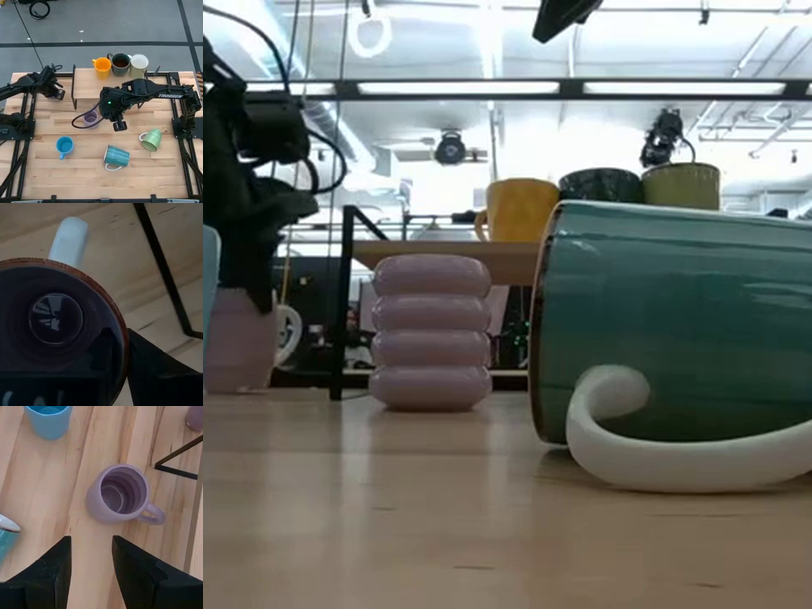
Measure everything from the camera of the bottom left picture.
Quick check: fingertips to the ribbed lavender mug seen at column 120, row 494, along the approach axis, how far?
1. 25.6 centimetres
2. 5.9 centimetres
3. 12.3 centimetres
1
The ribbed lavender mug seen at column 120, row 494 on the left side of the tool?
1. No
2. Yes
1
